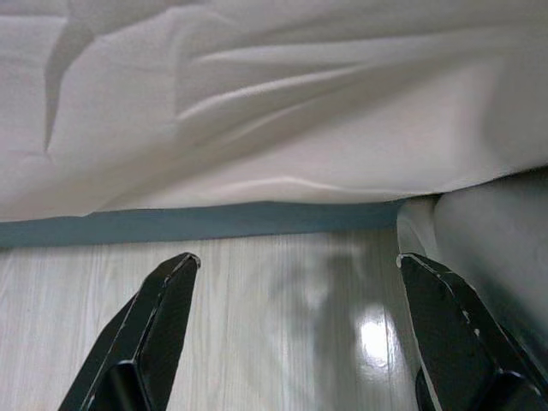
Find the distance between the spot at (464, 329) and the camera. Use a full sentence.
From where the picture was taken, the spot at (464, 329) is about 3.0 inches away.

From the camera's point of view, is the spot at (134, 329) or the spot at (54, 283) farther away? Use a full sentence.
Out of the spot at (54, 283) and the spot at (134, 329), the one further from the camera is the spot at (54, 283).

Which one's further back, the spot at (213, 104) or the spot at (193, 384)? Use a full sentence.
Comparing the spot at (193, 384) and the spot at (213, 104), the more distant object is the spot at (193, 384).

